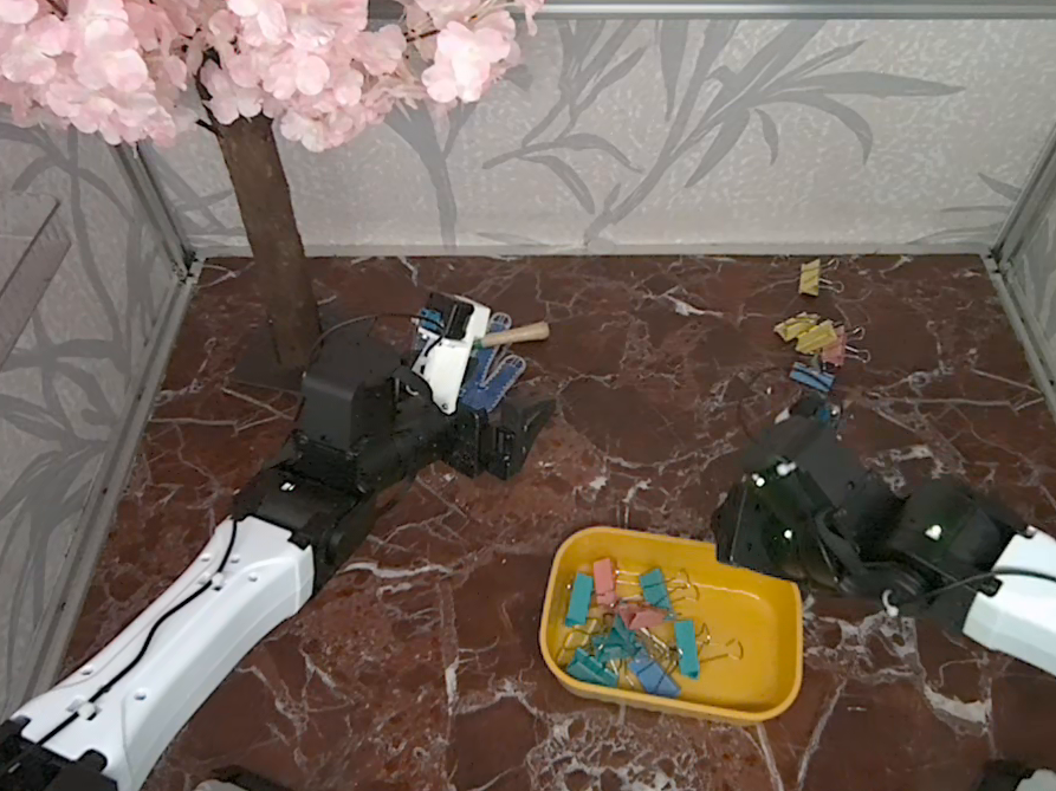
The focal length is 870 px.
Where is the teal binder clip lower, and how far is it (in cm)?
(583, 594), 89.1 cm
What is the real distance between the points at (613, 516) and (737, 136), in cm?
51.9
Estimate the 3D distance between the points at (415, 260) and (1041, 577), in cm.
91.6
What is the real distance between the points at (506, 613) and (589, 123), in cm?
60.4
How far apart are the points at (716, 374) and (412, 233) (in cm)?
47.9
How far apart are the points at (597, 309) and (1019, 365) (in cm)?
54.5
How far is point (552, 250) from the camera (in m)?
1.257
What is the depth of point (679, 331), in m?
1.149
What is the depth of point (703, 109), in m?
1.107
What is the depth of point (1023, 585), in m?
0.488
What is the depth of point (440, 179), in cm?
118.2
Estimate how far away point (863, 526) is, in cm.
57.2
